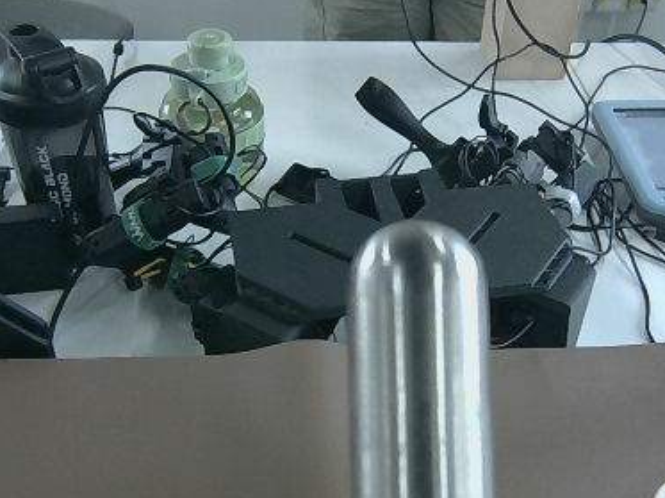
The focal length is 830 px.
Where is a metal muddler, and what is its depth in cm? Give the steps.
Position in the image: (421, 320)
Edge pixels: (353, 465), (488, 462)
Apparent size = √((488 − 353)² + (465 − 462)²) = 135 px
Physical size ≈ 1.7 cm
Depth = focal length × physical size / apparent size = 830 × 1.7 / 135 = 10.5 cm
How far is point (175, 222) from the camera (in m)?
0.664
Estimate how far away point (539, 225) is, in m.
0.621
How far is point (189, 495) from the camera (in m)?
0.451
